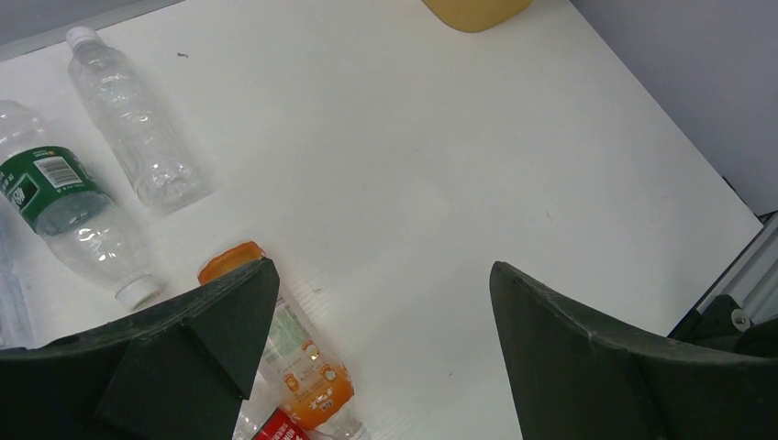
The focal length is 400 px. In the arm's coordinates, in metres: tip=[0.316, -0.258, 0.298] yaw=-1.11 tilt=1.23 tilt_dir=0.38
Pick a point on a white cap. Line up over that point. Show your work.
White cap: pixel (141, 291)
Where the gripper would land: (332, 327)
Error right in the picture ≈ -0.175 m
Error up in the picture ≈ 0.025 m
Picture right, in the arm's axes = (cos(yaw), sin(yaw)) = (cos(-1.11), sin(-1.11)) = (0.445, -0.896)
Picture up, in the arm's axes = (-sin(yaw), cos(yaw)) = (0.896, 0.445)
Move = error right × picture right + error up × picture up = -0.175 × (0.445, -0.896) + 0.025 × (0.896, 0.445) = (-0.055, 0.168) m
Target = tip + move = (0.316, -0.258) + (-0.055, 0.168) = (0.261, -0.090) m
Length of the move = √((-0.055)² + 0.168²) = 0.177 m
Lined up to begin with (within 0.02 m)? 0.177 ≥ 0.02, so no
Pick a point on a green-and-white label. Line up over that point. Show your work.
Green-and-white label: pixel (44, 174)
Where the gripper would land: (332, 327)
Error right in the picture ≈ -0.261 m
Error up in the picture ≈ 0.118 m
Picture right, in the arm's axes = (cos(yaw), sin(yaw)) = (cos(-1.11), sin(-1.11)) = (0.445, -0.896)
Picture up, in the arm's axes = (-sin(yaw), cos(yaw)) = (0.896, 0.445)
Move = error right × picture right + error up × picture up = -0.261 × (0.445, -0.896) + 0.118 × (0.896, 0.445) = (-0.010, 0.286) m
Target = tip + move = (0.316, -0.258) + (-0.010, 0.286) = (0.306, 0.028) m
Length of the move = √((-0.010)² + 0.286²) = 0.286 m
Lined up to begin with (within 0.02 m)? 0.286 ≥ 0.02, so no
